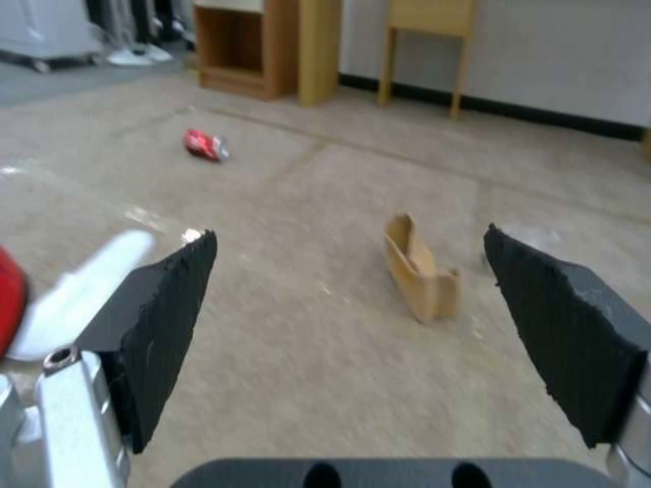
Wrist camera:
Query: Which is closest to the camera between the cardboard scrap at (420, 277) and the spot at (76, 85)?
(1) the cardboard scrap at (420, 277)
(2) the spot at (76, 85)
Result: (1) the cardboard scrap at (420, 277)
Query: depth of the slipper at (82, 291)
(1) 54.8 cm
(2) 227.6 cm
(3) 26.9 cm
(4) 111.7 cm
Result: (1) 54.8 cm
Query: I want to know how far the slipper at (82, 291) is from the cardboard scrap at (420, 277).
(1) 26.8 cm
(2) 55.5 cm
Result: (2) 55.5 cm
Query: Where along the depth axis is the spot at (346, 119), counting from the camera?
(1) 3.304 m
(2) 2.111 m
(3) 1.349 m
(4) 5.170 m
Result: (3) 1.349 m
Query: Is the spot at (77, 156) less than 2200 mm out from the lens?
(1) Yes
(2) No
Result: (1) Yes
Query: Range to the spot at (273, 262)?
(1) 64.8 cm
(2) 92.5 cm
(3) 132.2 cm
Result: (1) 64.8 cm
